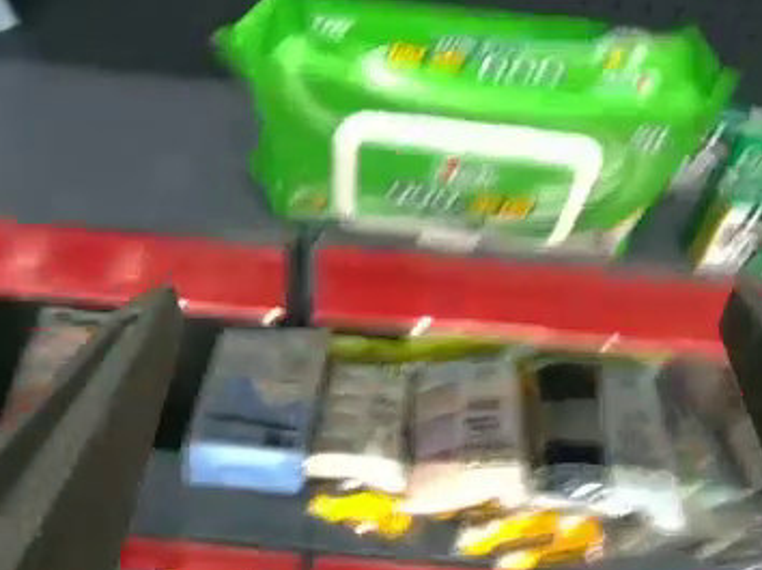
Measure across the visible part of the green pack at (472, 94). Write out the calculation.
True size ≈ 10.2 cm
Endpoints: (457, 234), (481, 12)
Apparent size = sqrt((481 - 457)^2 + (234 - 12)^2) = 223 px
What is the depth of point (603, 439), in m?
0.665
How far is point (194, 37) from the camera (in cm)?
50.6
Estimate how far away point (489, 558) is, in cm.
68.6
